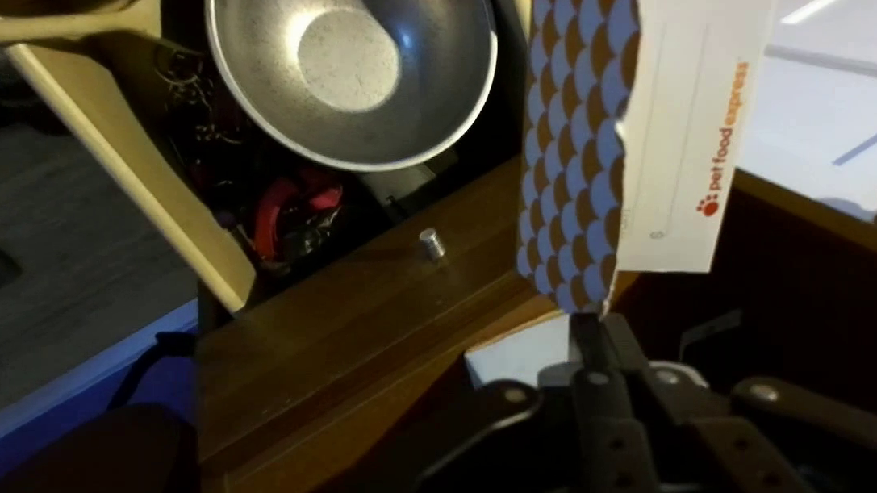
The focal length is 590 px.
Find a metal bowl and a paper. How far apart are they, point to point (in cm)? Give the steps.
Metal bowl: at (348, 60), depth ≈ 46.9 cm
Paper: at (684, 143), depth ≈ 15.3 cm
Gap in the image plane ≈ 21.7 cm
Depth gap = 46.9 - 15.3 = 31.6 cm
Distance = sqrt(gap in the image plane^2 + depth gap^2) = sqrt(21.7^2 + 31.6^2) = 38.3 cm
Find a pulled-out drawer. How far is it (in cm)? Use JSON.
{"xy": [131, 174], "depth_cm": 37.2}
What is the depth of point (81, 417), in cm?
123.1
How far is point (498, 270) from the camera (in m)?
0.348
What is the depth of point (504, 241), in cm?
36.8
